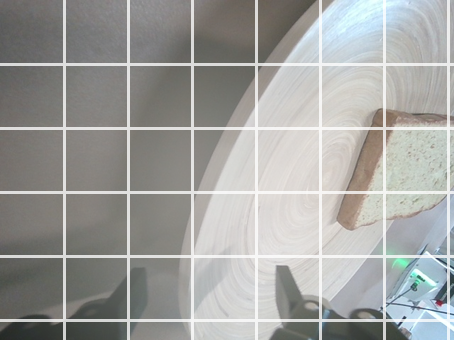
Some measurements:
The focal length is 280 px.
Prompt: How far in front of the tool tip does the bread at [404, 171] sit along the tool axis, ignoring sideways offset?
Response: 0.095 metres.

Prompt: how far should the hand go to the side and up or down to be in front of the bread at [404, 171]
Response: 0.173 metres right; 0.056 metres up.

